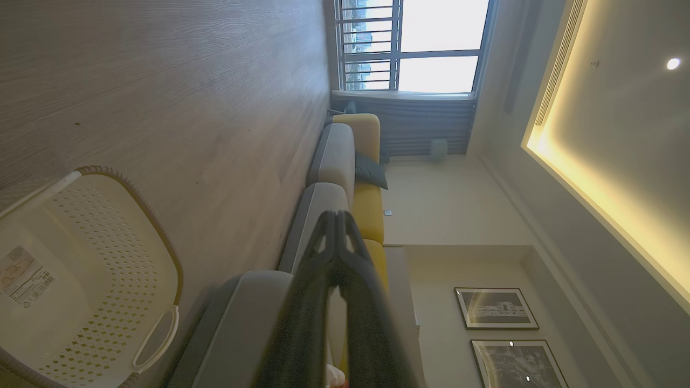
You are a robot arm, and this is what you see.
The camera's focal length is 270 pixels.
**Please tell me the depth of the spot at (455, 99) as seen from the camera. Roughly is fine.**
3.8 m.

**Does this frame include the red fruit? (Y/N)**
N.

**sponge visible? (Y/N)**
N.

